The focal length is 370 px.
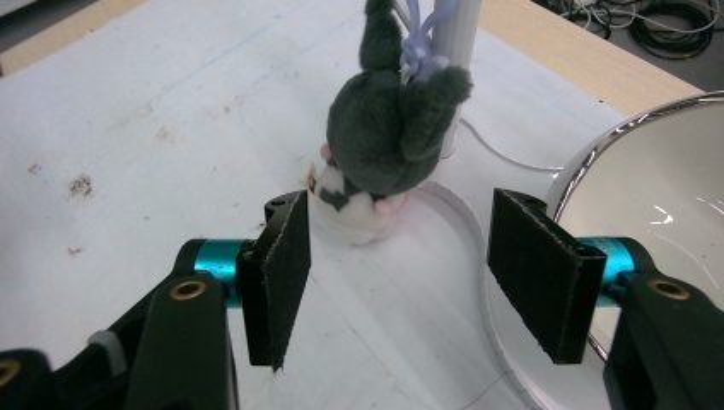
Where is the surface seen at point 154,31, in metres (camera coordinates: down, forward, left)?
(-0.170, 0.363, 0.204)

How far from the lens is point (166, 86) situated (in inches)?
12.82

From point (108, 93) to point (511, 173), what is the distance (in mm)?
345

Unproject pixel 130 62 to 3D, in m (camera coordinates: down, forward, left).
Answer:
(-0.134, 0.346, 0.217)

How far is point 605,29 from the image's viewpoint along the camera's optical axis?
1.134 m

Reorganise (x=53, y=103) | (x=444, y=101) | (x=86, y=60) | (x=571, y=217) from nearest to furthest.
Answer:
(x=444, y=101)
(x=571, y=217)
(x=53, y=103)
(x=86, y=60)

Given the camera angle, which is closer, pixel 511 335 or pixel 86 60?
pixel 511 335

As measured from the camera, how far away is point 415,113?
0.518 feet

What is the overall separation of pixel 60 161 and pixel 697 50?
1525 millimetres

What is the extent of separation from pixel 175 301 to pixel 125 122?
31.0 cm

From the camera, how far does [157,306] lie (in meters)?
0.063

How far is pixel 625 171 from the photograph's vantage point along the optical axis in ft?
0.564

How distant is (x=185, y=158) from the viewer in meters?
0.286

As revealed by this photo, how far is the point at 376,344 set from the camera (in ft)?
0.687

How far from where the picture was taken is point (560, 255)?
7.6 centimetres

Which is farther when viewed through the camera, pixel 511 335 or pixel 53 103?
pixel 53 103

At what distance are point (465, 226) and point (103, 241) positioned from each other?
0.250 m

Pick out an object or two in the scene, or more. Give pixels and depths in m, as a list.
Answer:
- plush toy [381, 163]: 0.172 m
